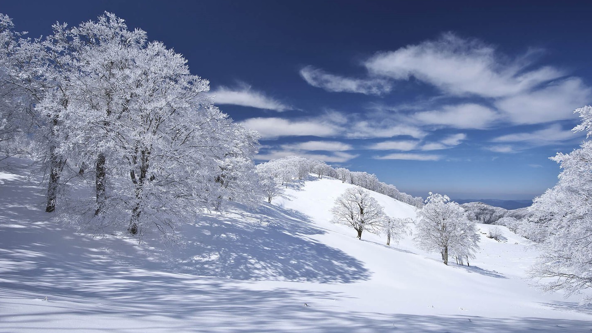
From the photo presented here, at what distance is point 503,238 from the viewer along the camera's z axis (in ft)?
240

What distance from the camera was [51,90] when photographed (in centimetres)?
1226

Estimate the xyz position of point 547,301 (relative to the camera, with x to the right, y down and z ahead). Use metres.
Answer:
(15.33, 8.27, 14.08)

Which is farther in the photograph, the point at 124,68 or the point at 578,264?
the point at 124,68

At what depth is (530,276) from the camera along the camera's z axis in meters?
13.6

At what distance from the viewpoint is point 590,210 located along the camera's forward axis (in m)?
8.88

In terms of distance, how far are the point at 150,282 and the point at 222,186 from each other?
1598cm

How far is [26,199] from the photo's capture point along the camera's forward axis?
44.5ft

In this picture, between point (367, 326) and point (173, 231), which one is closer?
point (367, 326)

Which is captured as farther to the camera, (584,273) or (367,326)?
(584,273)

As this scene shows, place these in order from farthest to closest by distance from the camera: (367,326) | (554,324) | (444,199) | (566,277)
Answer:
1. (444,199)
2. (566,277)
3. (554,324)
4. (367,326)

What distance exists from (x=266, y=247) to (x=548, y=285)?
53.9 ft

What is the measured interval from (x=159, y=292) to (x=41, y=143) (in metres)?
12.4

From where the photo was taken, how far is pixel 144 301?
182 inches

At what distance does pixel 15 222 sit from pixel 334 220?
3481 cm

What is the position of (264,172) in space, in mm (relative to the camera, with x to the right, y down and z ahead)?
(-5782, 1092, 43161)

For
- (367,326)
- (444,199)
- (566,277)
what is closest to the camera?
(367,326)

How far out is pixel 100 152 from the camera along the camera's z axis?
37.1 ft

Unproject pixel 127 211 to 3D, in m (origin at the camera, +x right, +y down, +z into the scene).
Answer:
(-8.80, 2.36, 12.34)

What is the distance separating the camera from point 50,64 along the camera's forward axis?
1213 cm

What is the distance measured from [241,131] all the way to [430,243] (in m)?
26.5

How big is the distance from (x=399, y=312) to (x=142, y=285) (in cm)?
682

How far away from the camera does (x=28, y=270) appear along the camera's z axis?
7034 millimetres
